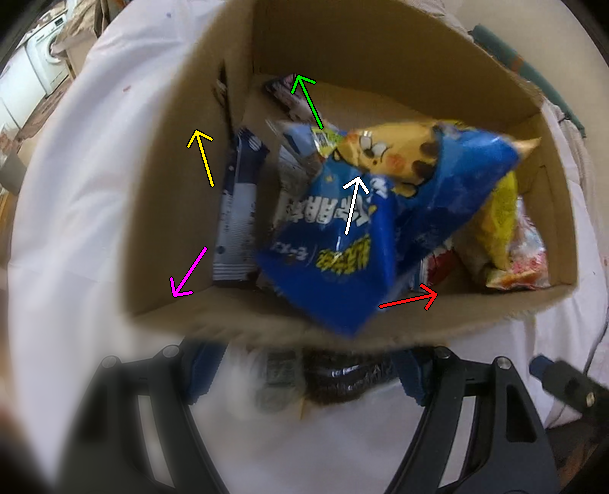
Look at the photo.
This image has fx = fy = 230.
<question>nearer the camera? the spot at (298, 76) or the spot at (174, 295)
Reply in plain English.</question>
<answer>The spot at (174, 295) is closer to the camera.</answer>
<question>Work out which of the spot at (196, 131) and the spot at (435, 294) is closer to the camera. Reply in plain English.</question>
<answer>The spot at (196, 131) sits closer.</answer>
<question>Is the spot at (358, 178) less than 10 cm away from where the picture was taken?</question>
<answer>Yep.</answer>
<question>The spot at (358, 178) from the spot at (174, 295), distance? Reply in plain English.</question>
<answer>About 6.6 cm, straight-line.</answer>
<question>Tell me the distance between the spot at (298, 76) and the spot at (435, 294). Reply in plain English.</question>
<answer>approx 20.2 cm</answer>
